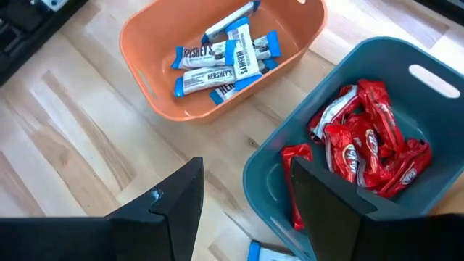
forward distance from the gripper tips along the gripper's pointing direction to the teal bin at (428, 112)	0.136 m.
forward distance from the gripper tips along the gripper's pointing direction to the orange bin at (170, 25)	0.228 m.
forward distance from the gripper tips along the gripper's pointing direction to the candy at (206, 77)	0.205 m.
the orange bin at (170, 25) left/right of gripper	Left.
required lateral move for the teal bin at (428, 112)	Right.
the candy at (206, 77) horizontal side vs hand	Left.
wrist cam up-down from the tool axis to the candy at (206, 77)	Up: 0.013 m.
